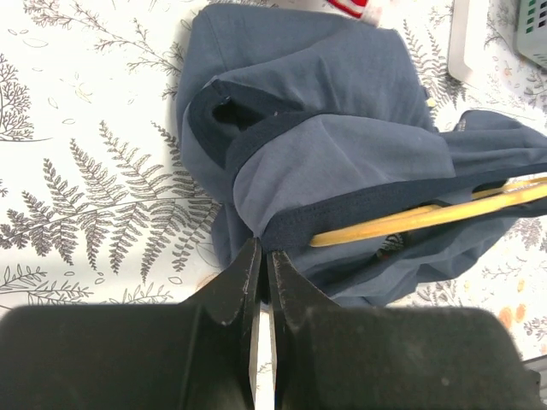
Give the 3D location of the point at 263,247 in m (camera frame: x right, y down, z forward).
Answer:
(-0.001, 0.015, 0.132)

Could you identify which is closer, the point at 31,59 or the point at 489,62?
the point at 31,59

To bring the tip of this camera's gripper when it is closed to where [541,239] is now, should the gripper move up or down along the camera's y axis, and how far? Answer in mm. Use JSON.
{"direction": "down", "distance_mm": 27}

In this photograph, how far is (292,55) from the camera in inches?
7.45

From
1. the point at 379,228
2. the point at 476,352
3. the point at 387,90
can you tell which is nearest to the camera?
the point at 476,352

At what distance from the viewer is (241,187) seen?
0.144 meters

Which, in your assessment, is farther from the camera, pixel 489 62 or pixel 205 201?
pixel 489 62

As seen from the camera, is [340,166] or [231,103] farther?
[231,103]

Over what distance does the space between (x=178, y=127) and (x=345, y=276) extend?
0.135 meters

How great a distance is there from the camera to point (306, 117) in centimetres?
16.4

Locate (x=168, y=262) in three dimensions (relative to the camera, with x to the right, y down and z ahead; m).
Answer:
(-0.065, 0.036, 0.221)

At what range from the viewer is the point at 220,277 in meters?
0.100

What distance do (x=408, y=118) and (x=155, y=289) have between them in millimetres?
199

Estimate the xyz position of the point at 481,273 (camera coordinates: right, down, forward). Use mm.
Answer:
(261, 80, 403)

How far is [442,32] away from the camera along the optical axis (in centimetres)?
34.2

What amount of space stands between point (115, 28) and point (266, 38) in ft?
0.296

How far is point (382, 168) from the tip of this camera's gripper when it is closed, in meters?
0.085

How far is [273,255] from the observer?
12.2cm

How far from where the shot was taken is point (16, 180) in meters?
0.179

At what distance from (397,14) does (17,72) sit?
1.006ft

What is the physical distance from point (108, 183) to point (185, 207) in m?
0.049

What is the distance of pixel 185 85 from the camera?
0.198 metres

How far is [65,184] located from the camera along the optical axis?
0.191m

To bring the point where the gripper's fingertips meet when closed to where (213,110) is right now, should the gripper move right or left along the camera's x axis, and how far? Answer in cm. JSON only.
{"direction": "left", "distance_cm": 2.8}

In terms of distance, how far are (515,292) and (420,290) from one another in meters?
0.203

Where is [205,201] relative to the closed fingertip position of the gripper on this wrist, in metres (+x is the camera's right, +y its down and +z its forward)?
(-0.041, -0.023, 0.082)

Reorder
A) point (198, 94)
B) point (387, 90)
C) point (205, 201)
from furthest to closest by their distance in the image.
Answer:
1. point (205, 201)
2. point (387, 90)
3. point (198, 94)
